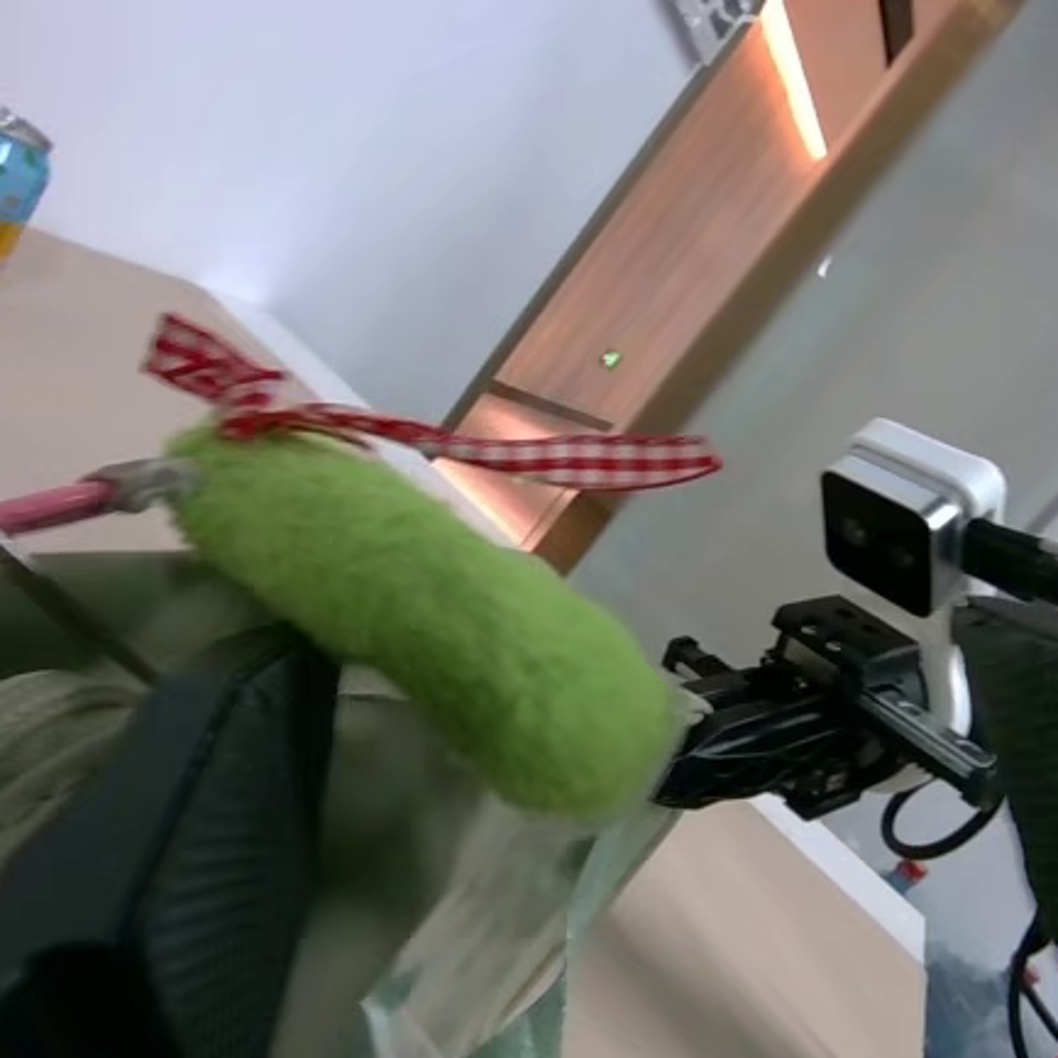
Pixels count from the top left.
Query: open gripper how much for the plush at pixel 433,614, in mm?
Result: 16 millimeters.
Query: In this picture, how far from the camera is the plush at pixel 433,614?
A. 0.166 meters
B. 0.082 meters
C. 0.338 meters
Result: B
